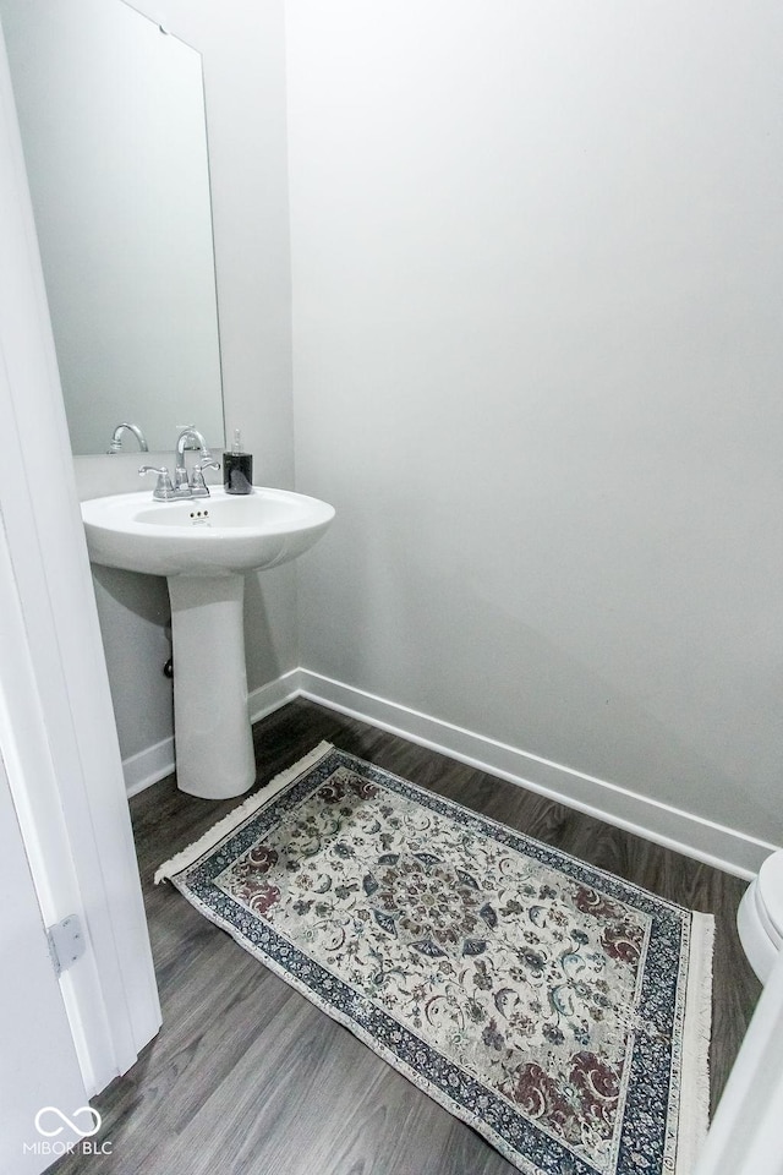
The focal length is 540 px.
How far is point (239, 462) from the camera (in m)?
1.50
